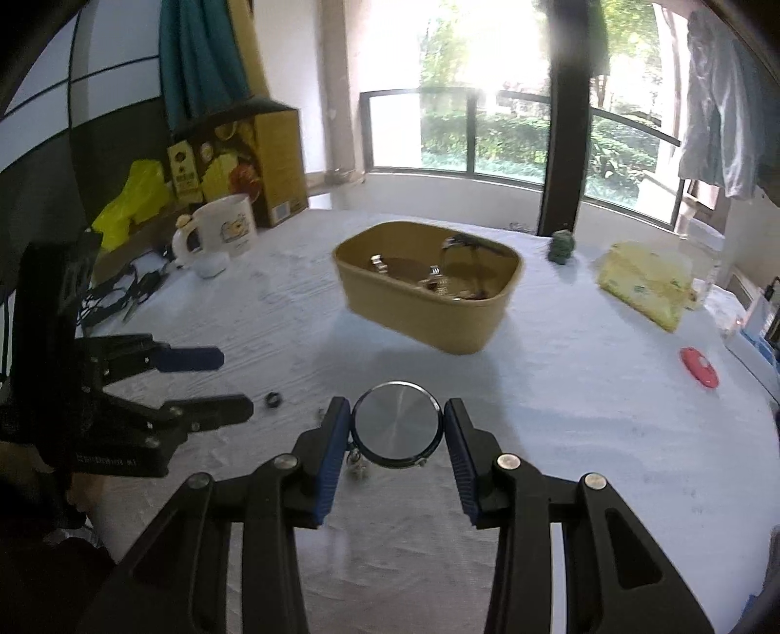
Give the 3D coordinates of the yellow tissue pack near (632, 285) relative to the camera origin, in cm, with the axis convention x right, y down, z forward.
(26.9, -4.7, 25.6)
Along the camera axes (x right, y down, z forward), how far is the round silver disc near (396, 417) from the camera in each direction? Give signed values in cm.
(0.1, 3.5, 11.2)
